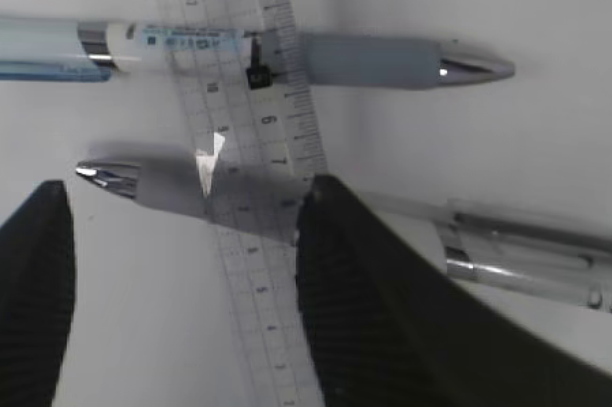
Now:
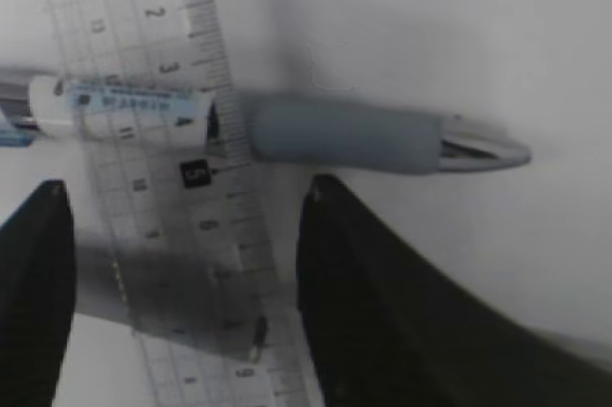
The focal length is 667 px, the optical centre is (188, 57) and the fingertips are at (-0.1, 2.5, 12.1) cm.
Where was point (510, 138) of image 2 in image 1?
[497, 55]
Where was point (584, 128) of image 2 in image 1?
[558, 45]
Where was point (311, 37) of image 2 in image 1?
out of view
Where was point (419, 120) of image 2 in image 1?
[423, 45]
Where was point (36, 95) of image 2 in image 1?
[112, 39]
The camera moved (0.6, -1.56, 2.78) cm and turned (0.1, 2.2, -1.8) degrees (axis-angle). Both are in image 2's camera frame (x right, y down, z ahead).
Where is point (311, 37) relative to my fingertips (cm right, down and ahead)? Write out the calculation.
In image 1: out of view, so can't triangulate
Depth by eye: about 12.2 cm
Right of the camera = (x - centre x) * depth / focal length = (311 - 188) * 12.2 / 667 = 2.2 cm
Down from the camera = (y - centre y) * depth / focal length = (37 - 57) * 12.2 / 667 = -0.4 cm
From the fingertips = (right, down, depth) - fingertips = (2.2, -0.4, 12.2) - (-0.1, 2.5, 12.1) = (2.3, -2.9, 0.1) cm
Between the fingers? no
